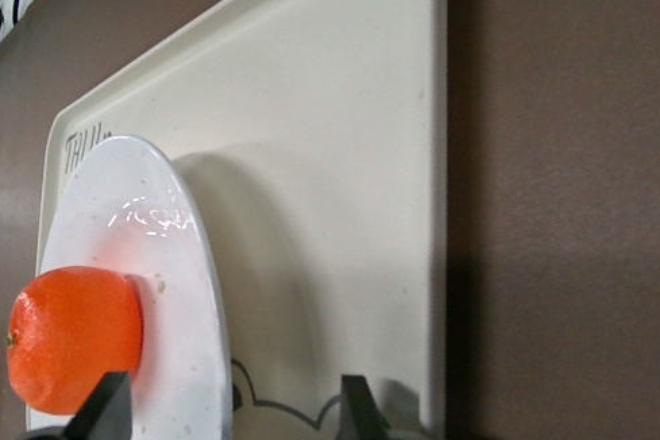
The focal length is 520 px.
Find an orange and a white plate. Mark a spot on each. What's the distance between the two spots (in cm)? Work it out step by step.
Orange: at (74, 331), depth: about 23.4 cm
White plate: at (126, 219), depth: about 26.5 cm
Difference in the image plane: about 5.2 cm
Depth difference = 26.5 - 23.4 = 3.1 cm
Straight-line distance = sqrt(difference in the image plane^2 + depth difference^2) = sqrt(5.2^2 + 3.1^2) = 6.1 cm
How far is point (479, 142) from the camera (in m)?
0.143
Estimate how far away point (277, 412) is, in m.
0.193
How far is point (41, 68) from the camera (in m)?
0.541
